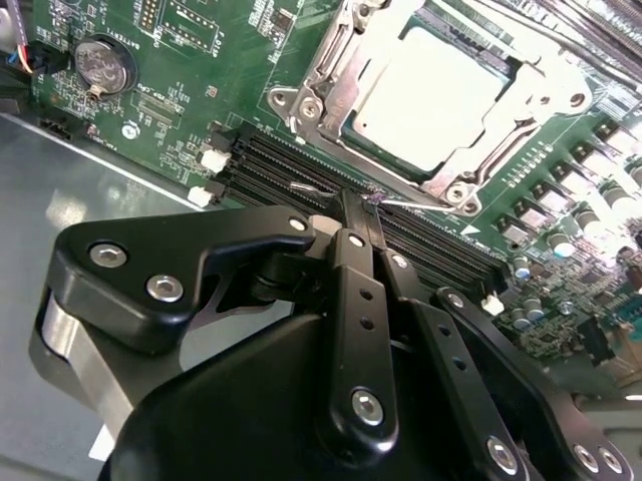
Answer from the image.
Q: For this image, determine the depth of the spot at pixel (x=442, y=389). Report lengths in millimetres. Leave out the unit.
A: 76
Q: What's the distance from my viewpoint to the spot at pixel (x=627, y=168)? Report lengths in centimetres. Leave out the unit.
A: 15.5
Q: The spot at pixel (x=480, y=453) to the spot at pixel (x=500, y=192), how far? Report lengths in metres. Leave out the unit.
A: 0.129
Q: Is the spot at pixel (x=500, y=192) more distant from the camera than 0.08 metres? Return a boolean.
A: true
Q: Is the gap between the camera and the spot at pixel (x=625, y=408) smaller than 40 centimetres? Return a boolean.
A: true
